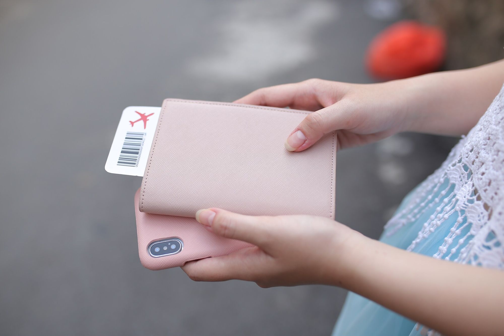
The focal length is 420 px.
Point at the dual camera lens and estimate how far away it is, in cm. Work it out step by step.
Location: (165, 247)
Endpoints: (148, 250), (182, 244)
Apparent size = √((182 − 148)² + (250 − 244)²) = 35 px
Actual size ≈ 2.6 cm
Distance = focal length × actual size / apparent size = 420 × 2.6 / 35 = 31.2 cm
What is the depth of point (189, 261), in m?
0.317
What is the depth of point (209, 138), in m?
0.328
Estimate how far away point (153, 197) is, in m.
0.313
